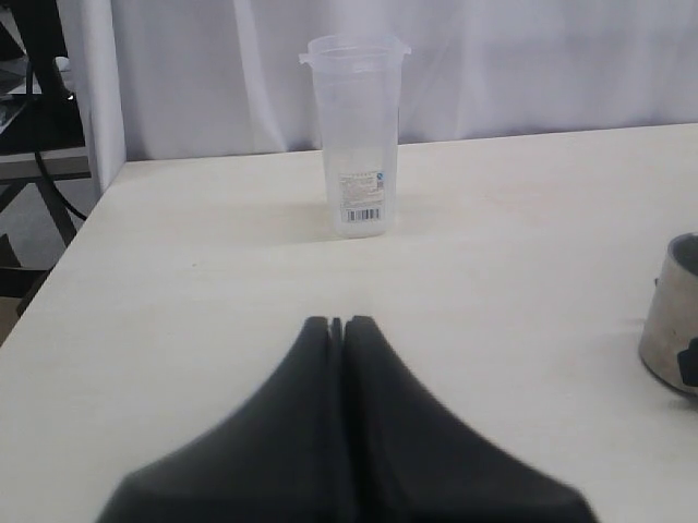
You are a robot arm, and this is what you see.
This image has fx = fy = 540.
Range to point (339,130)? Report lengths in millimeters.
441 mm
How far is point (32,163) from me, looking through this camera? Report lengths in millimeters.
718 mm
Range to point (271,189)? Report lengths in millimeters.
592 mm
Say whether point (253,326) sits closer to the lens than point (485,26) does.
yep
